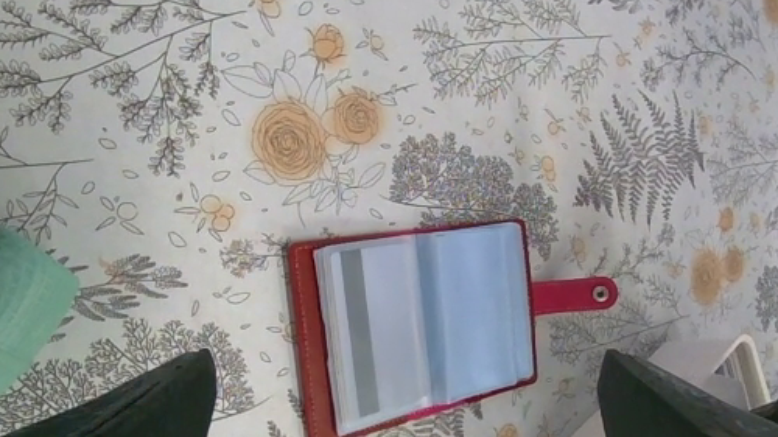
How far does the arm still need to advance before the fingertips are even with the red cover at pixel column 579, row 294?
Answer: Roughly 18.5 cm
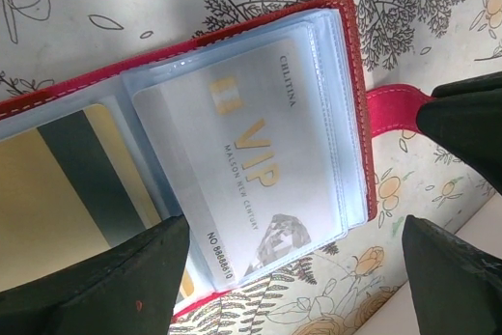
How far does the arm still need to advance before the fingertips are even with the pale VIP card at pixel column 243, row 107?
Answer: Roughly 2.5 cm
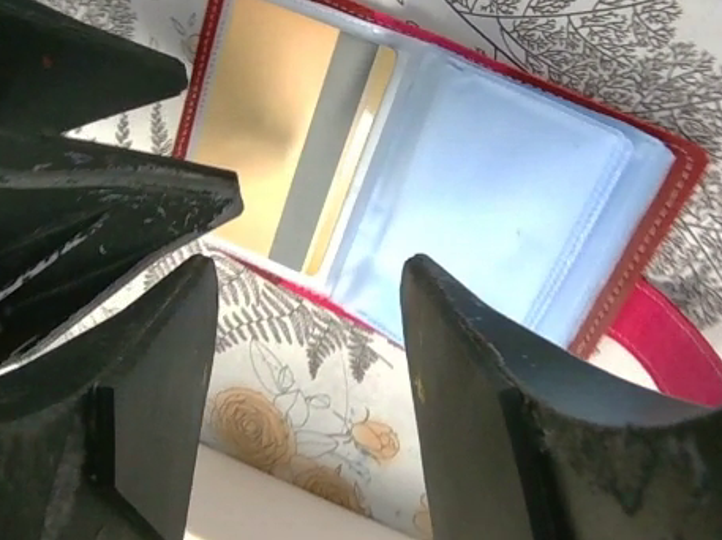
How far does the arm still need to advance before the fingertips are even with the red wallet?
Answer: Roughly 8.8 cm
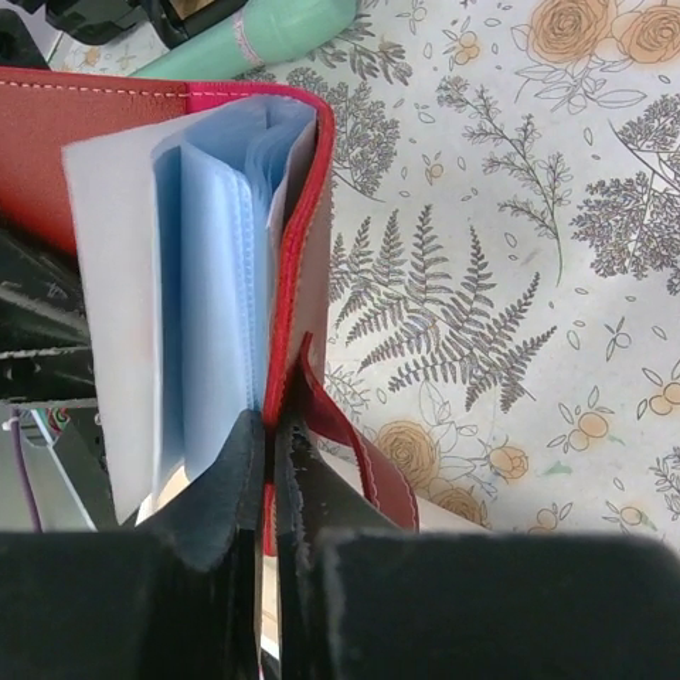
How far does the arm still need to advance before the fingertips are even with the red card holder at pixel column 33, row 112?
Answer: Roughly 6.1 cm
